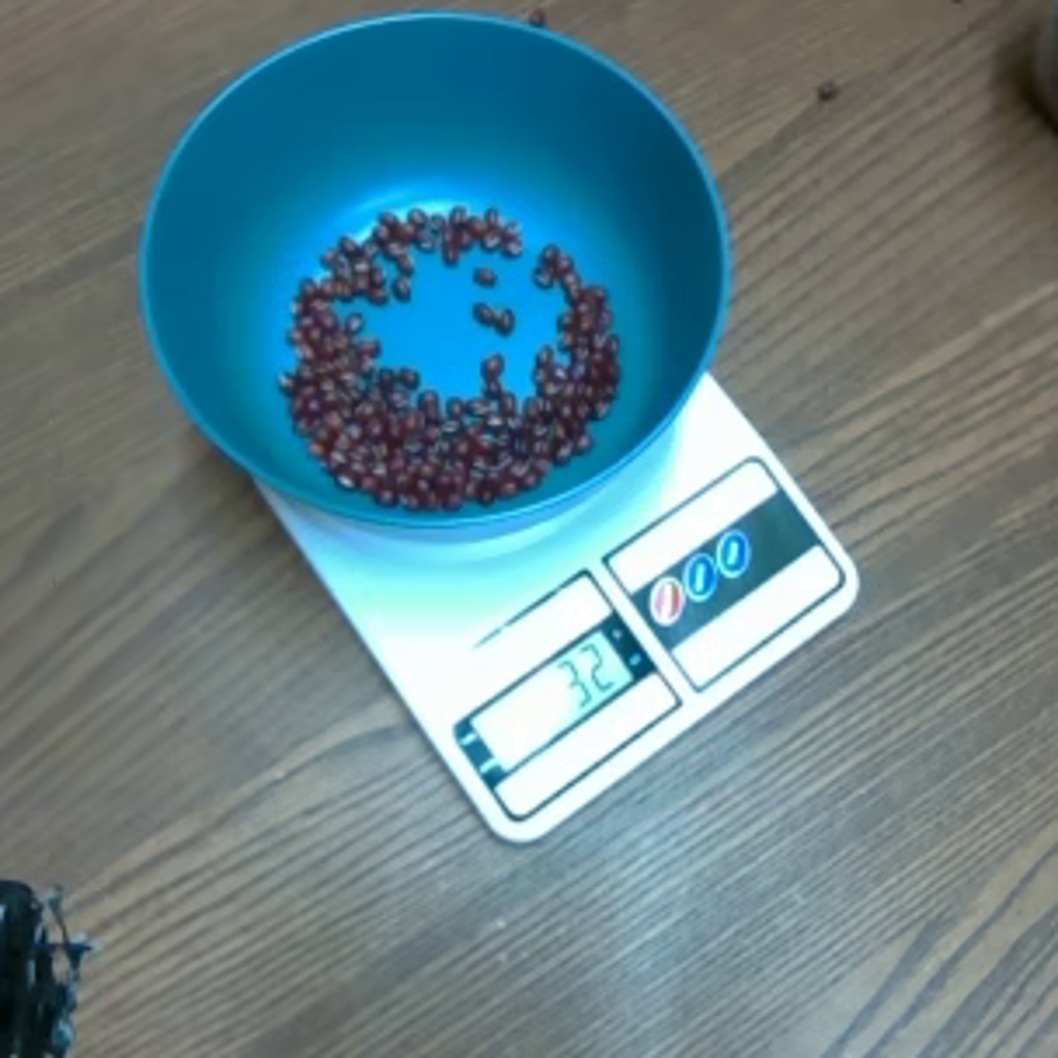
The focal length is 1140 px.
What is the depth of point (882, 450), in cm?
42.5
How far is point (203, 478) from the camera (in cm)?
40.4
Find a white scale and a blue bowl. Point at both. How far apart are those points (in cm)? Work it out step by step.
White scale: at (562, 635), depth ≈ 37.4 cm
Blue bowl: at (433, 109), depth ≈ 37.0 cm
Gap in the image plane ≈ 17.8 cm
Depth gap = 37.4 - 37.0 = 0.4 cm
Distance = √(gap in the image plane² + depth gap²) = √(17.8² + 0.4²) = 17.8 cm
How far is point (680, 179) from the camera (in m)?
0.345
